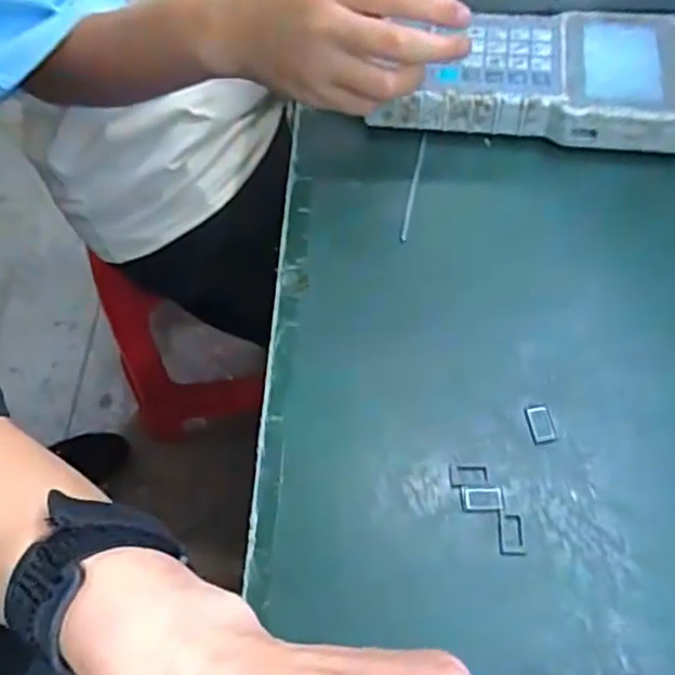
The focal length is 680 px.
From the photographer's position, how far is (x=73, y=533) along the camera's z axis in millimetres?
238

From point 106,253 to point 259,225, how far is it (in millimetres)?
179

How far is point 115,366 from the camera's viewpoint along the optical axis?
128.8 centimetres

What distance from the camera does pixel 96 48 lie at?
0.485m

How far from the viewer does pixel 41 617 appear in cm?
22.3

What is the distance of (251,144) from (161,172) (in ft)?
0.292

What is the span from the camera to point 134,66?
1.571ft

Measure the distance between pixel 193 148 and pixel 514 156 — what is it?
0.314m

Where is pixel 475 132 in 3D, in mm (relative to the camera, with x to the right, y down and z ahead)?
(90, -134, 445)

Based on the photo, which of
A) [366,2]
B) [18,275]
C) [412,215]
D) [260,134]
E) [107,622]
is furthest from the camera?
[18,275]

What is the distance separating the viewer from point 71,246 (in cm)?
132.1

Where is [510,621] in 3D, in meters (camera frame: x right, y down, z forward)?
(0.075, 0.124, 0.297)

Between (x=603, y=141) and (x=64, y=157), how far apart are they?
0.484 meters

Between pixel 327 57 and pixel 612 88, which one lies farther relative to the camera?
pixel 612 88

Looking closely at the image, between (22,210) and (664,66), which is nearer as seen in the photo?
(664,66)

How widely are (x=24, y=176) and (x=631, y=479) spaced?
4.303ft

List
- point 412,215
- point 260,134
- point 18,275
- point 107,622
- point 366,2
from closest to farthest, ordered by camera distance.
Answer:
point 107,622, point 366,2, point 412,215, point 260,134, point 18,275

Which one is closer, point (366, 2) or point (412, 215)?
point (366, 2)

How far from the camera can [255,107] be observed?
0.653 m

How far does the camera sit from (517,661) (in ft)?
0.943

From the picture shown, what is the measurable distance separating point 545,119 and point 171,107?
0.343 metres

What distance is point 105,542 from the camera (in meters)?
0.238

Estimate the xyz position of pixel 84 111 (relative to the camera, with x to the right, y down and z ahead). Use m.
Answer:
(-0.227, -0.203, 0.614)
